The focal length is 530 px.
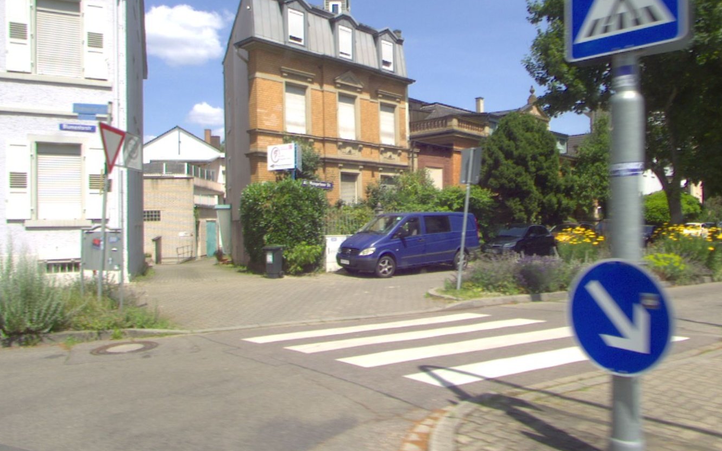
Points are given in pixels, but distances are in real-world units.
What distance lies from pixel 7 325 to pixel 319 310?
4.71m

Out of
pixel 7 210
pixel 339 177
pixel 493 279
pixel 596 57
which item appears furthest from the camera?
pixel 339 177

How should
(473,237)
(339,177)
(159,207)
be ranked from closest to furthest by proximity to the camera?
1. (473,237)
2. (339,177)
3. (159,207)

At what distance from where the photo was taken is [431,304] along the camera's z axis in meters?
10.3

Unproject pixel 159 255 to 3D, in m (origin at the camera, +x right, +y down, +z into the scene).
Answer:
(-13.29, 1.88, 36.15)

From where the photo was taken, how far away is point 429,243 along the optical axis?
16683mm

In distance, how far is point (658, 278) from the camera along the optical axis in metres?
2.73

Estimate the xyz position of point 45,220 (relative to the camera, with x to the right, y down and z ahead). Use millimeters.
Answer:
(-7928, -119, 13838)

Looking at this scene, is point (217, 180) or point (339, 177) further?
point (217, 180)

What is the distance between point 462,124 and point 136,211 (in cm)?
1674

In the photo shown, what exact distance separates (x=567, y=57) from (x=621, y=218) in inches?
1790

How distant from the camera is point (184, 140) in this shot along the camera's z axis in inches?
2746

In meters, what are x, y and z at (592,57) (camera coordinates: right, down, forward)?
(1.25, -0.87, 2.81)

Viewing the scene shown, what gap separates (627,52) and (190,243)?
38046 mm

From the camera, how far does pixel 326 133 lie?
21770mm

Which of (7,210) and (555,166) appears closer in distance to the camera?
(7,210)

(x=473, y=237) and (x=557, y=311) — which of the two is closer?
(x=557, y=311)

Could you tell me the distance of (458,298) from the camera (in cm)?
1023

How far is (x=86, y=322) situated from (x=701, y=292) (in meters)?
11.9

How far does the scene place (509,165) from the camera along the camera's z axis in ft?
85.0

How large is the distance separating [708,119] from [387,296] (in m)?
12.3

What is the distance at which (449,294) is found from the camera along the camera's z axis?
10.9 metres

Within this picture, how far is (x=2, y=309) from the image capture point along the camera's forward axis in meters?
7.23
